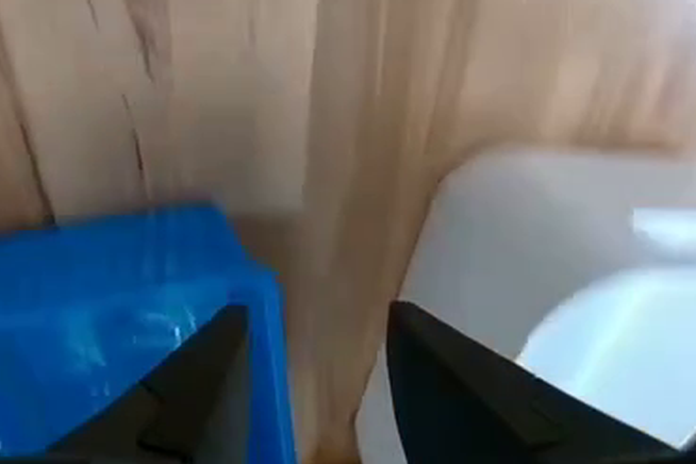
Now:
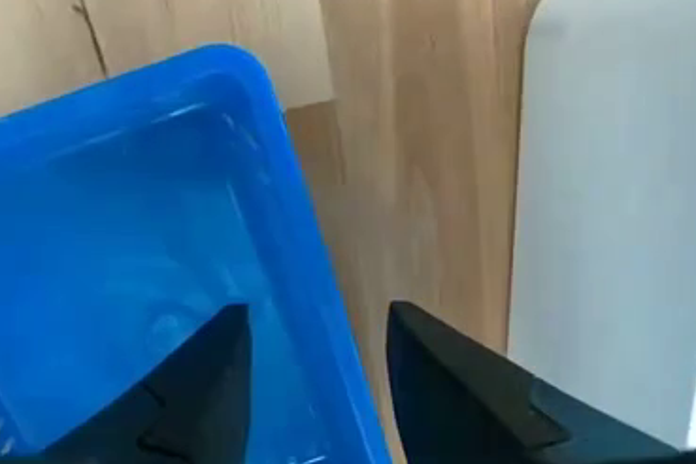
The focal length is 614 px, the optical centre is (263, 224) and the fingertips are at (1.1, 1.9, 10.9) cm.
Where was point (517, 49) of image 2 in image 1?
[427, 198]
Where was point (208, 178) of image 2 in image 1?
[205, 270]
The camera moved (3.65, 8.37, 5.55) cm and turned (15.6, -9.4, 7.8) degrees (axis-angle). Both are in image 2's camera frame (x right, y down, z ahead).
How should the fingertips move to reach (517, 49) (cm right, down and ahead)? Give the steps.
Match in image 1: (427, 198)
Lens distortion: small
With the camera's turn undone = (427, 198) rotated by (-15.6, 9.4, -7.8) degrees = (553, 340)
Parallax in y = 340 - 49 = 291 px
Pixels from centre = 340 - 224 = 116 px
Depth = (focal length * move down - pixels from centre * move ahead) / parallax = (614 * 8.37 - 116 * 5.55) / 291 = (5139.18 - 643.8) / 291 = 4495.38 / 291 = 15.4 cm
Right of the camera = (x - centre x) * depth / focal length = (517 - 263) * 15.4 / 614 = 6.4 cm
Down from the camera = (y - centre y) * depth / focal length = (49 - 224) * 15.4 / 614 = -4.4 cm
From the fingertips = (right, down, depth) - fingertips = (6.4, -4.4, 15.4) - (1.1, 1.9, 10.9) = (5.3, -6.3, 4.5) cm
Would closing now pinch that exact spot? no
